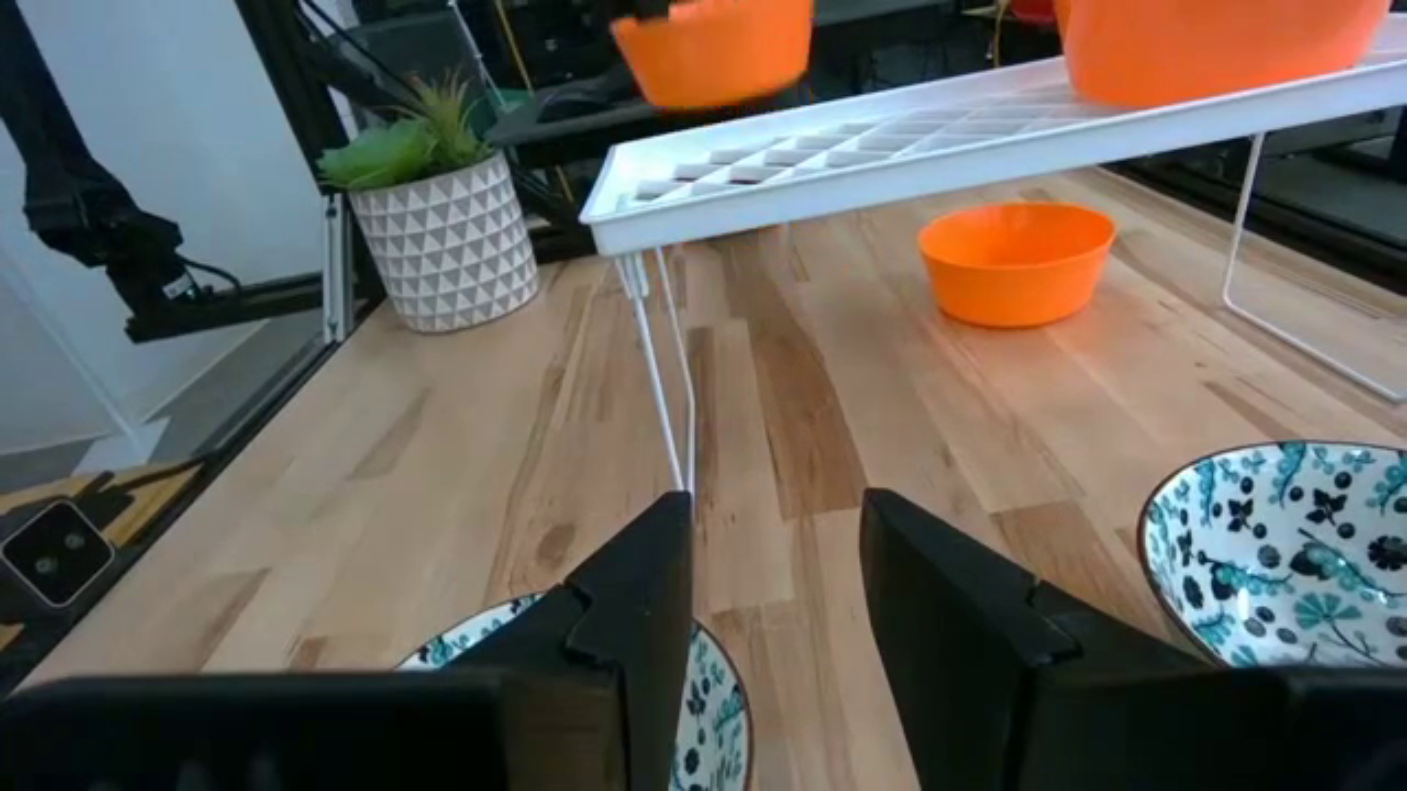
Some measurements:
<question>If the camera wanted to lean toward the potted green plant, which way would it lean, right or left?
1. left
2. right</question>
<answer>1</answer>
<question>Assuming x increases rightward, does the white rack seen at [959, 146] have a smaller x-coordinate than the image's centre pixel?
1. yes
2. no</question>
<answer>2</answer>
